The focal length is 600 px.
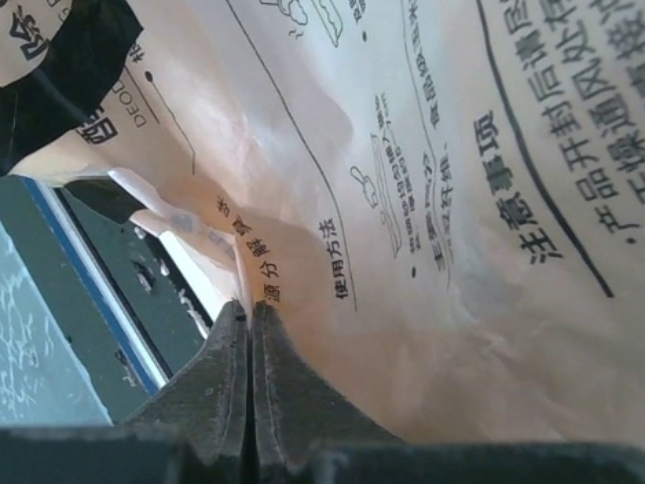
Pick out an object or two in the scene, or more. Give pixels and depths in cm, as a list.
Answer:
- bag (523, 123): 9.6 cm

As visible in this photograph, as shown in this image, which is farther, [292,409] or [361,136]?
[361,136]

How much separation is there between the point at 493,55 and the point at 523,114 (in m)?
0.010

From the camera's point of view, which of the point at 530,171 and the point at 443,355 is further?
the point at 443,355

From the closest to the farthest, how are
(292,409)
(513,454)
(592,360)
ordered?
(513,454) → (292,409) → (592,360)

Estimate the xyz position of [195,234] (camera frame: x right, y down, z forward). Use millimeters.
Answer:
(-32, -2, 148)

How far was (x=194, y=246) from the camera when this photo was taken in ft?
0.486

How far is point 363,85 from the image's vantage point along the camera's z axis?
4.69 inches

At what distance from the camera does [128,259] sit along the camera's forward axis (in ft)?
0.757

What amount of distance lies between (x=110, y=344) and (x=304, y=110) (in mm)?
175

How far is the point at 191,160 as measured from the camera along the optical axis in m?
0.148

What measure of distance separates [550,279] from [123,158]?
106mm

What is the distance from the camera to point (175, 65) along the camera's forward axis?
0.458ft

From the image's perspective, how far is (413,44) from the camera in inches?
4.21

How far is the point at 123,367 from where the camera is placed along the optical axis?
0.843ft

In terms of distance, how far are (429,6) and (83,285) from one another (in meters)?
0.211

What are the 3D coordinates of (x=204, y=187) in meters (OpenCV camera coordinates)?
(-0.030, -0.014, 0.148)

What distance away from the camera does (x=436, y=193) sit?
0.368ft
